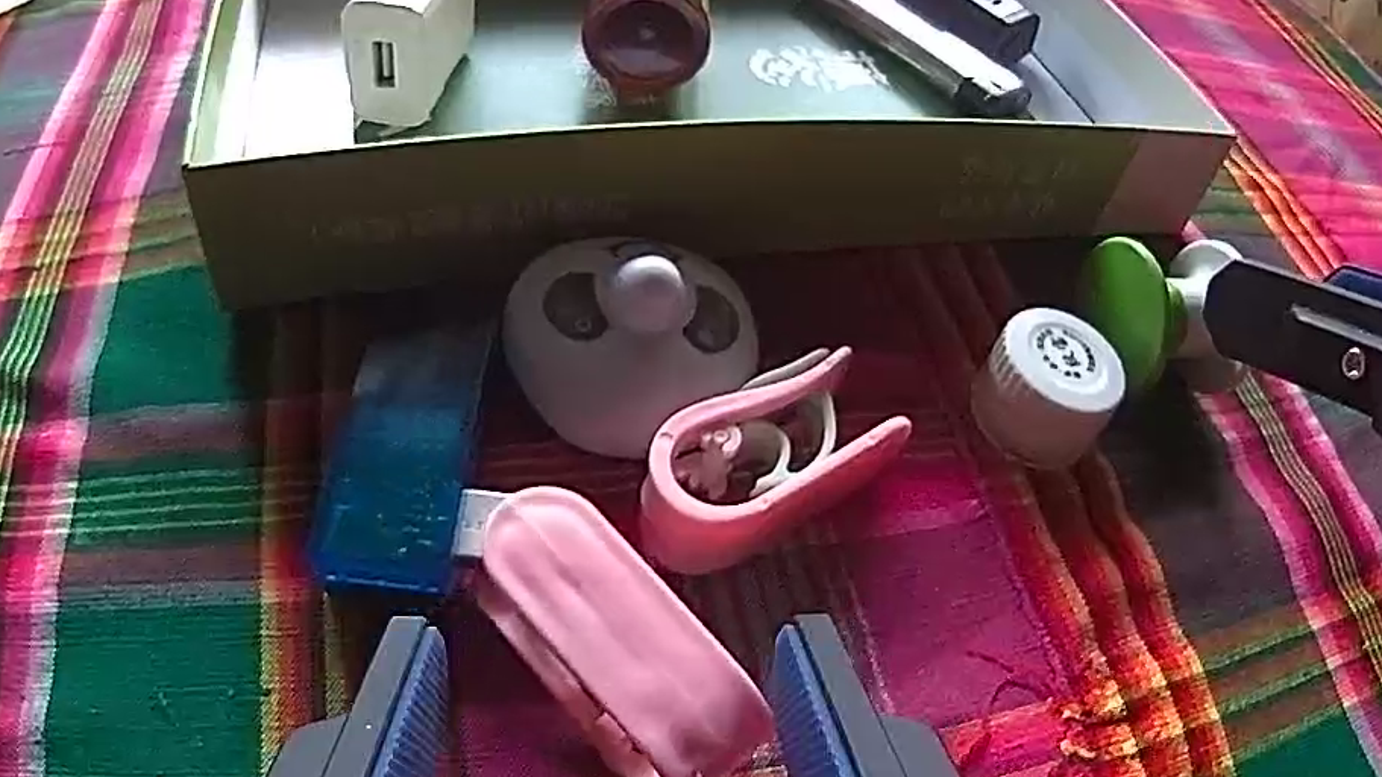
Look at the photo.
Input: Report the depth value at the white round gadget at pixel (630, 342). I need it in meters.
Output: 0.154 meters
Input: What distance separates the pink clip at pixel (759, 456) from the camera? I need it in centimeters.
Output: 14.7 centimeters
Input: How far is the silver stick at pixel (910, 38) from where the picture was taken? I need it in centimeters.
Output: 24.0 centimeters
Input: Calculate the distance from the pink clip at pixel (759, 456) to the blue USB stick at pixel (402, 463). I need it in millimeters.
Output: 56 millimeters
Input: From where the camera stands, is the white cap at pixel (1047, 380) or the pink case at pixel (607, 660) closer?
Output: The pink case
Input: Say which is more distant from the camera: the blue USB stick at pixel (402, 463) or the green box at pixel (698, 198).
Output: The green box
